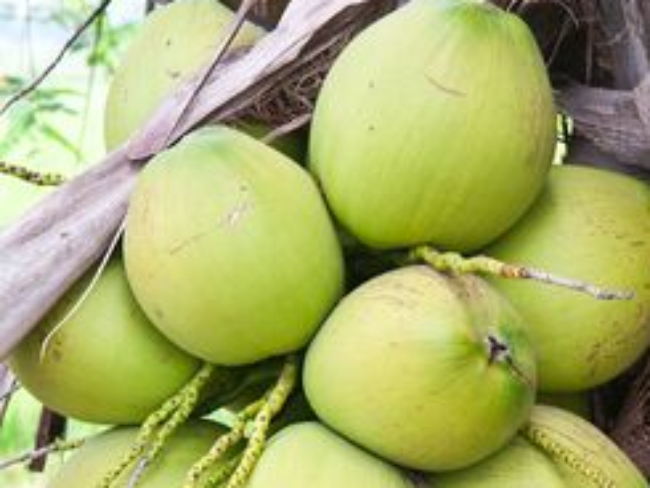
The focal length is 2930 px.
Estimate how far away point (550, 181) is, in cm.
226.4
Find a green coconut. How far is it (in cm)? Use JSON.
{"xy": [436, 125], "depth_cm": 215.3}
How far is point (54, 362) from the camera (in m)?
2.23
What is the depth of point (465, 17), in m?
2.16
